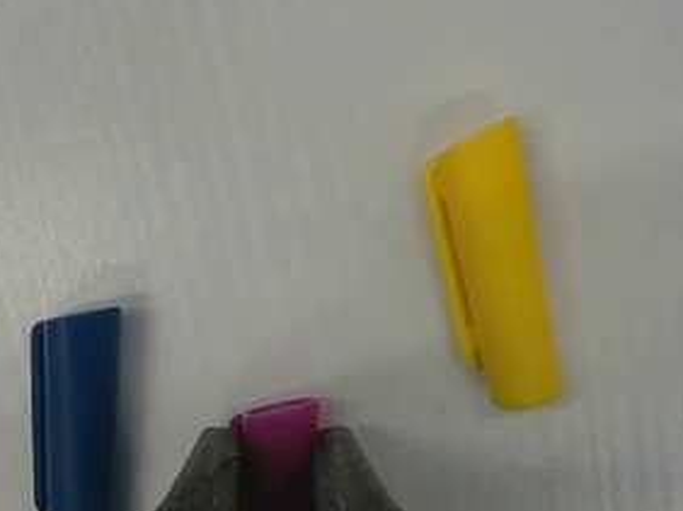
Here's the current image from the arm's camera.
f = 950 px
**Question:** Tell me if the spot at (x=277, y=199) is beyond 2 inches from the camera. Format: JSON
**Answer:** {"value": true}

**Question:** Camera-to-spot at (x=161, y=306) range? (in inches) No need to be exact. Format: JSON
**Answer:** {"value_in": 6}

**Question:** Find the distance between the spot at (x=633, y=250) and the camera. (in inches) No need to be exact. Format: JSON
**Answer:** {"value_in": 6}

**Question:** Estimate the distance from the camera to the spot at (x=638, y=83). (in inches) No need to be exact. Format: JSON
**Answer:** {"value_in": 6}

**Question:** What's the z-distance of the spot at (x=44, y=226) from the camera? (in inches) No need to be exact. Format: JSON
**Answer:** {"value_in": 6}

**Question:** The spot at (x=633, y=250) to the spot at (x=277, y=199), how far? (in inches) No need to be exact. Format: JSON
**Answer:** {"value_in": 2}

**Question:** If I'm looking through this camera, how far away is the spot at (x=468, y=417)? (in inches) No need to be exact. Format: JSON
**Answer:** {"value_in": 6}

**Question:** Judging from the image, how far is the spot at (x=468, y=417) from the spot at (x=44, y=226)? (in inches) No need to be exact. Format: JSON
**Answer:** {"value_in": 3}

